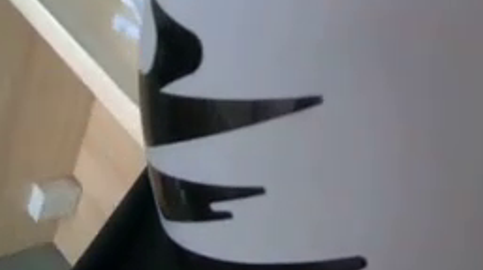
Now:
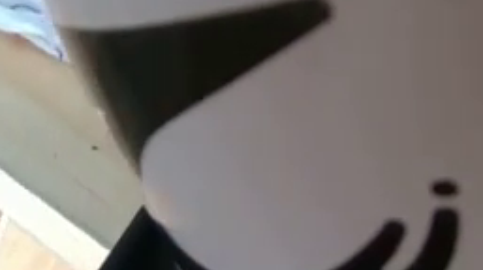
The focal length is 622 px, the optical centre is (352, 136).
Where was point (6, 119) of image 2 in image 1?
hidden
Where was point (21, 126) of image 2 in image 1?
hidden
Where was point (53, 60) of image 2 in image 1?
hidden
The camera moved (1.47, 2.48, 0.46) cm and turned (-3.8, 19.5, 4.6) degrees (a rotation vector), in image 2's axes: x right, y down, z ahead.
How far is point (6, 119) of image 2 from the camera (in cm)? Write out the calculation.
In image 1: hidden, so can't triangulate
Depth ≈ 31.6 cm
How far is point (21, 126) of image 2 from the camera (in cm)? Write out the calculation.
In image 1: hidden, so can't triangulate
Depth ≈ 31.8 cm
